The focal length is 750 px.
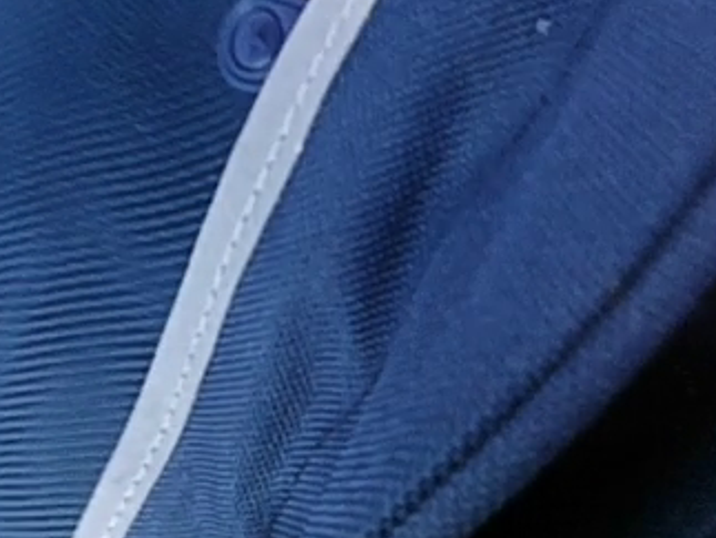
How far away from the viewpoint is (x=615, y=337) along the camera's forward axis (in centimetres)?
7.3

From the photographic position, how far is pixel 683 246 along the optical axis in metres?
0.072

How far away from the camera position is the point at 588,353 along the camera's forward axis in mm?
73

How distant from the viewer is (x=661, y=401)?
0.079m

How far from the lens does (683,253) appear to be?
0.072 meters

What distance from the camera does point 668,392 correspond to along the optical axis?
0.260ft

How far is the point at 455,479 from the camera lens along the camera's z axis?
0.245ft
